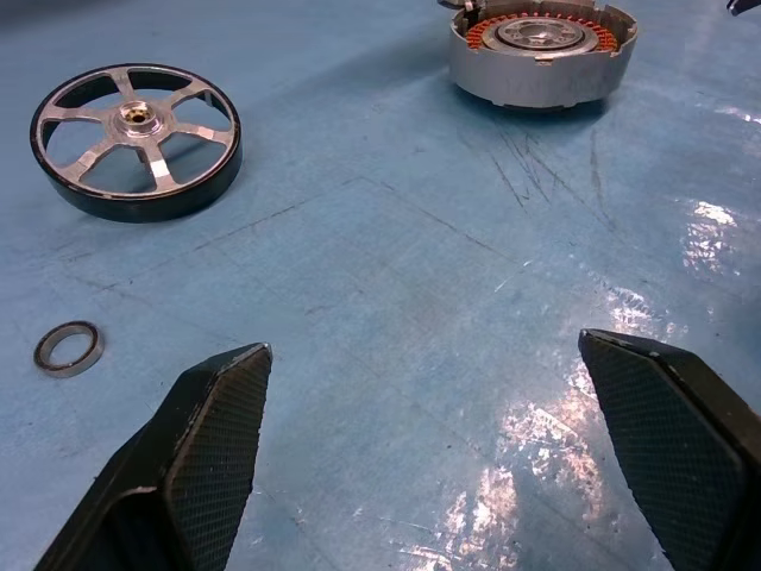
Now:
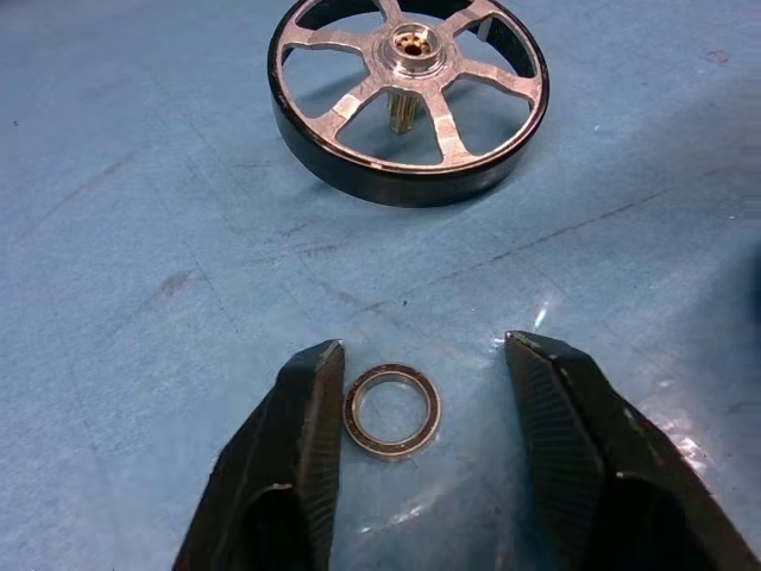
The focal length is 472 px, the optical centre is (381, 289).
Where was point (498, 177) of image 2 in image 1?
[212, 197]
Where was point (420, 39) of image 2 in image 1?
[143, 111]
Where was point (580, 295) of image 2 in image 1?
[245, 263]
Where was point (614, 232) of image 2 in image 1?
[277, 224]
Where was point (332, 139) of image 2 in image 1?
[76, 181]
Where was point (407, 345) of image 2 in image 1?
[126, 307]
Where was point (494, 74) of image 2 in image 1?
[198, 131]
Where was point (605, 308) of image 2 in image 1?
[258, 269]
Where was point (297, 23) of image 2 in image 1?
[55, 104]
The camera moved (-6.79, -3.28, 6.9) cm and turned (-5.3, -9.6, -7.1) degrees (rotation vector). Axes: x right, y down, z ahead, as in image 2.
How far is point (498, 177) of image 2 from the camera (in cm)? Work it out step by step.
Match in image 1: (212, 197)
Lens distortion: small
With the camera's turn undone = (212, 197) rotated by (5.3, 9.6, 7.1) degrees = (309, 140)
Parallax in x = 309 − 498 = -189 px
Pixels from centre = 309 − 381 = -72 px
Depth = (focal length × move right − pixels from centre × move ahead) / parallax = (472 × (-6.79) − (-72) × 6.9) / (-189) = (-3204.88 − (-496.8)) / (-189) = -2708.08 / (-189) = 14.3 cm
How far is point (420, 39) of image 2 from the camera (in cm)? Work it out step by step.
Match in image 1: (143, 111)
Lens distortion: small
With the camera's turn undone = (143, 111) rotated by (5.3, 9.6, 7.1) degrees = (253, 49)
Parallax in x = 253 − 420 = -167 px
Pixels from centre = 253 − 381 = -128 px
Depth = (focal length × move right − pixels from centre × move ahead) / parallax = (472 × (-6.79) − (-128) × 6.9) / (-167) = (-3204.88 − (-883.2)) / (-167) = -2321.68 / (-167) = 13.9 cm
